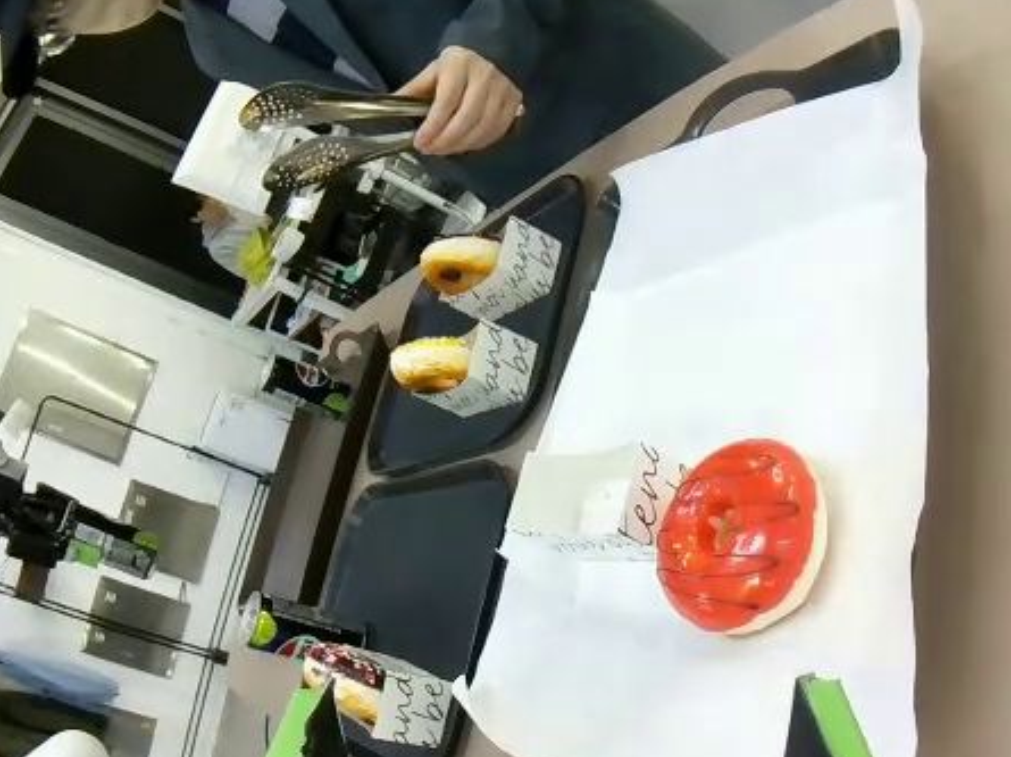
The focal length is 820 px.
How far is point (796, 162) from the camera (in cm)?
45.1
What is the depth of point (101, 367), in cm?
385.2
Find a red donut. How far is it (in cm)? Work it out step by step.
Location: (741, 533)
Edge pixels: (740, 442), (740, 633)
Size in the image = 633 - 442 = 191 px
True size ~ 9.0 cm
Distance from the camera = focal length * true size / size in the image = 820 * 9.0 / 191 = 38.6 cm
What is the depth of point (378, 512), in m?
0.83
